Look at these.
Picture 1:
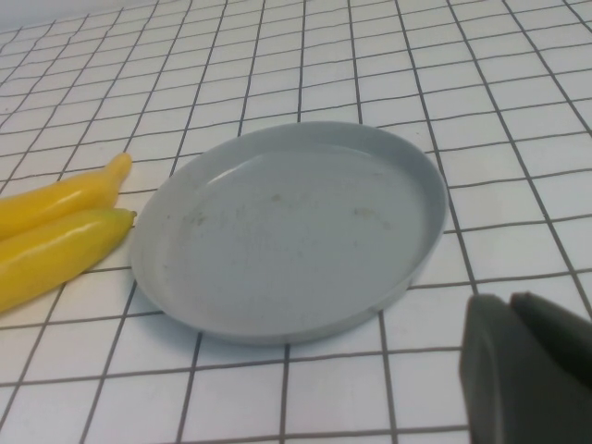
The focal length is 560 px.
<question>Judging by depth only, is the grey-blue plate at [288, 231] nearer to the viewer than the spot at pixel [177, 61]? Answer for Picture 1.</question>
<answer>Yes</answer>
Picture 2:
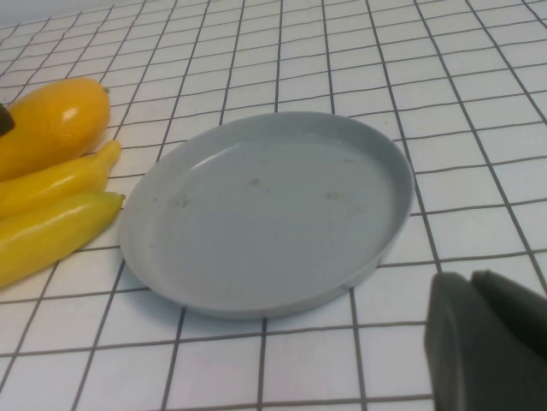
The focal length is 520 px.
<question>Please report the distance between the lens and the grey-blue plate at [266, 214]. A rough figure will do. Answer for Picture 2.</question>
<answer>The camera's distance to the grey-blue plate at [266, 214] comes out to 36 cm.</answer>
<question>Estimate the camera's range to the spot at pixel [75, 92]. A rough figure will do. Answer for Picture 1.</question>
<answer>The image puts the spot at pixel [75, 92] at a depth of 58 cm.</answer>
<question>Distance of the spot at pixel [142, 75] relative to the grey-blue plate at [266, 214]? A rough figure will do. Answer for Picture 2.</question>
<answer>distance from the grey-blue plate at [266, 214] to the spot at pixel [142, 75] is roughly 29 cm</answer>
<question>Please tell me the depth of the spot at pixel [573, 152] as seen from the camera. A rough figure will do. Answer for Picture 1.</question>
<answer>Looking through the camera, the spot at pixel [573, 152] is about 37 cm away.</answer>
